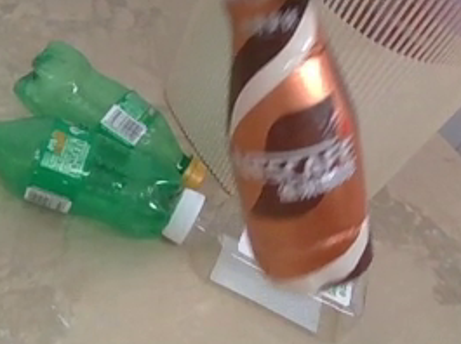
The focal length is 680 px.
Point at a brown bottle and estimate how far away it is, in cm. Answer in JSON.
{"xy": [291, 122], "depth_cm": 26.9}
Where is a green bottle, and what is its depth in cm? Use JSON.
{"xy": [63, 87], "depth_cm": 51.4}
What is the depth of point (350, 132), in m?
0.28
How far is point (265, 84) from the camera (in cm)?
26.7
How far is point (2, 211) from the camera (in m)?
0.47
